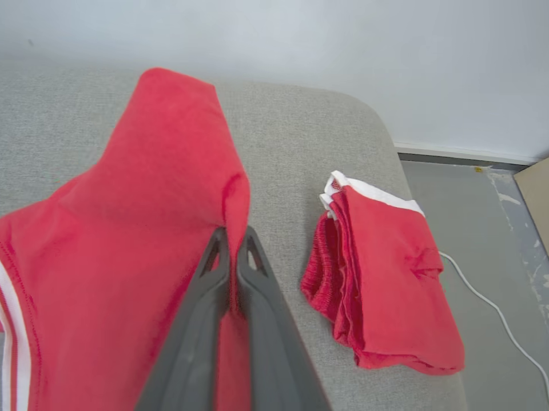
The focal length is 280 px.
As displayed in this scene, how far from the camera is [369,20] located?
1.544 ft

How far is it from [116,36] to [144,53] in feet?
0.154

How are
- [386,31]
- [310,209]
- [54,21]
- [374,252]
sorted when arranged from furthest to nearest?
[386,31] > [54,21] > [310,209] > [374,252]

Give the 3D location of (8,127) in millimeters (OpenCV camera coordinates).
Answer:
(-256, -77, 245)

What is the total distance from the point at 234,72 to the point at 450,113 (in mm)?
493

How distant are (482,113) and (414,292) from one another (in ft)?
2.054

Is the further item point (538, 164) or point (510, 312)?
point (538, 164)

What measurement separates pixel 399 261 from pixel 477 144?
719 mm

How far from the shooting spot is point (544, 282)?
843 mm

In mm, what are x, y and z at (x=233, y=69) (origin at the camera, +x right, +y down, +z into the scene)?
(-75, -242, 513)

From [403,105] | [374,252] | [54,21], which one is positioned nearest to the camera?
[374,252]

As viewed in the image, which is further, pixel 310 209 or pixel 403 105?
pixel 403 105

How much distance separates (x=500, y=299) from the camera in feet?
2.546

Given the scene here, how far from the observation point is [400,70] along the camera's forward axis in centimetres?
56.3

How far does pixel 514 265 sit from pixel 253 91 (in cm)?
90.9

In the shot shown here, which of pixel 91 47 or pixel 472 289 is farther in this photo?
pixel 472 289

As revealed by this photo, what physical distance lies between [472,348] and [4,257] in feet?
2.951

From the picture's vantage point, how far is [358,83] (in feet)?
1.889

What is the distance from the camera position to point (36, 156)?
23.9 centimetres

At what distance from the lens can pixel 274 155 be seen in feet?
1.061

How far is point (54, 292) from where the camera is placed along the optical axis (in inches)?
6.38

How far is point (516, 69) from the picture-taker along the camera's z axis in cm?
58.6

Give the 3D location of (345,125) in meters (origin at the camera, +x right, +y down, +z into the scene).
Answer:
(0.093, -0.107, 0.397)
